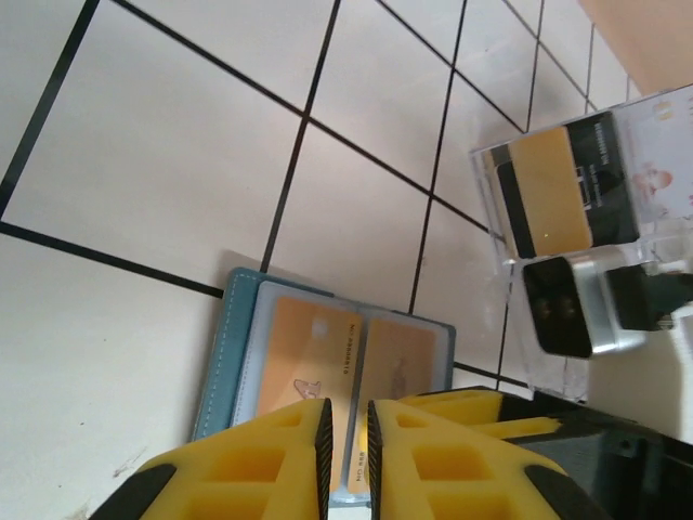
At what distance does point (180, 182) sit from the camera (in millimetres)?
179

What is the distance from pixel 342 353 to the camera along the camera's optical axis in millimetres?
210

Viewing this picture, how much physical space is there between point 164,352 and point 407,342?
0.128m

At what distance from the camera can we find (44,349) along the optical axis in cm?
14.6

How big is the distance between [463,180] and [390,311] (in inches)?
4.61

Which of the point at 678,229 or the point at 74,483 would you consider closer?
the point at 74,483

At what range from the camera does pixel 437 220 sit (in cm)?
27.9

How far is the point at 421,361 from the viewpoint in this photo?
0.245m

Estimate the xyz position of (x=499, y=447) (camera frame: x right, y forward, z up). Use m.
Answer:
(0.025, 0.069, -0.030)

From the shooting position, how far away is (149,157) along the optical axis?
172 millimetres

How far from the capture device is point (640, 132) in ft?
0.966

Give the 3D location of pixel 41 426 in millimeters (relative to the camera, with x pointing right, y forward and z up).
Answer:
(-103, 144, -56)

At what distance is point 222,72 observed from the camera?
0.638 feet

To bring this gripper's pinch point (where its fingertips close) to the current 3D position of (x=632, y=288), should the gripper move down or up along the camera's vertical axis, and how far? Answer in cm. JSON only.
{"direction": "up", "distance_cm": 2.5}

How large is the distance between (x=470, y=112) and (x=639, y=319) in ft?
0.676

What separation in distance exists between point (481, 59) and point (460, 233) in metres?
0.141

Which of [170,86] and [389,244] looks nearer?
[170,86]

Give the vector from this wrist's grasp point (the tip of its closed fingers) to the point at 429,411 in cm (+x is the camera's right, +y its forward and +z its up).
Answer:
(3.4, 8.6, -2.8)

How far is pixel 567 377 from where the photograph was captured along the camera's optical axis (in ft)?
1.205

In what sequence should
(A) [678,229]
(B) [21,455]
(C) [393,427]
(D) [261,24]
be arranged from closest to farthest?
(C) [393,427]
(B) [21,455]
(D) [261,24]
(A) [678,229]

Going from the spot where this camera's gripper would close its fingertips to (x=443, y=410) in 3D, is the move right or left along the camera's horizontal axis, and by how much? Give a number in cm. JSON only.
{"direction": "right", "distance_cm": 4.0}

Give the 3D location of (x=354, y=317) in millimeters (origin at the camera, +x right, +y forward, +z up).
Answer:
(5, 217, -28)

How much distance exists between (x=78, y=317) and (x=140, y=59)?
0.346 ft

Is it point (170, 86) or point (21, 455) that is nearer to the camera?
point (21, 455)

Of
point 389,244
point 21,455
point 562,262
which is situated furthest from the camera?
point 389,244

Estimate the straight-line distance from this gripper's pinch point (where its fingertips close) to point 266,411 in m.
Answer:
0.100

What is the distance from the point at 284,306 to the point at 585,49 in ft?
1.468
